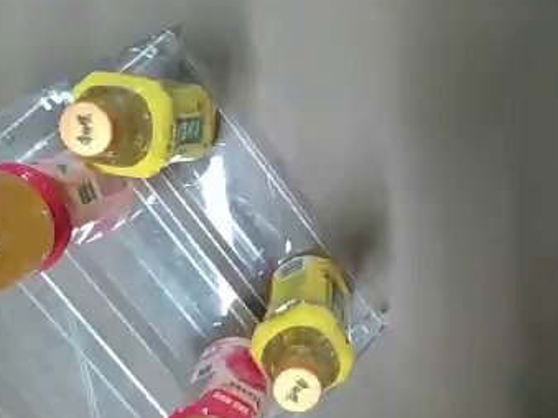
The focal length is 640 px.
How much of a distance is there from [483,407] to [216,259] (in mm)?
290

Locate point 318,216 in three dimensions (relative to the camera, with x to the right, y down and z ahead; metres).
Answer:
(0.036, 0.007, 0.570)

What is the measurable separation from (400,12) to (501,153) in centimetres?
14.7

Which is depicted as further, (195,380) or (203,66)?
(203,66)

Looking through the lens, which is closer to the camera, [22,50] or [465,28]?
[465,28]

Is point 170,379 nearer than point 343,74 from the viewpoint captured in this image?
No

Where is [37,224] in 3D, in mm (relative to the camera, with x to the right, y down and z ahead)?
(-127, 9, 352)

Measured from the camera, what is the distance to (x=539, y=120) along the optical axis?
53.8 centimetres

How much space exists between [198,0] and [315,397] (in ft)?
1.138

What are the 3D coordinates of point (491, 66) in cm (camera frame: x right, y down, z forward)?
(18.0, -12.0, 53.5)

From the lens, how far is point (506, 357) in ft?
1.885

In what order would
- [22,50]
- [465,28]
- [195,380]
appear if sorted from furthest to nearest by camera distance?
1. [22,50]
2. [465,28]
3. [195,380]

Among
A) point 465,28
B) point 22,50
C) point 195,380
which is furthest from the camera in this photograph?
point 22,50

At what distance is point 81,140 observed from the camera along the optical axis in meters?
0.355

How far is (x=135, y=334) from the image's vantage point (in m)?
0.603

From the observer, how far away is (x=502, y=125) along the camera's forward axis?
21.33 inches

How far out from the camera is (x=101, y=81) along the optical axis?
0.394 meters

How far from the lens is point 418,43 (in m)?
0.538

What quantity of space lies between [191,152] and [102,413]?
0.920 ft

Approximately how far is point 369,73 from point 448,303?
8.55 inches

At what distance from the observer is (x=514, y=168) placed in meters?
0.546

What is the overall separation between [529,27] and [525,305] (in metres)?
0.244

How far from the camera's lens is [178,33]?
557 mm
